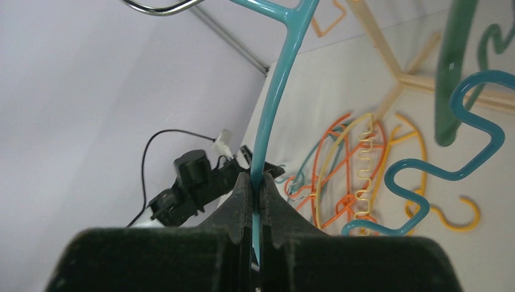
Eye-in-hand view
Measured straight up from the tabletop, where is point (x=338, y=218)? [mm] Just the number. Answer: 0
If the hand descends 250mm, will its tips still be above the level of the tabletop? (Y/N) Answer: Y.
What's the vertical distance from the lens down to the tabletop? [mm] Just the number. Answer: 559
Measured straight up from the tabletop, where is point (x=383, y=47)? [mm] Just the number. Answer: 141
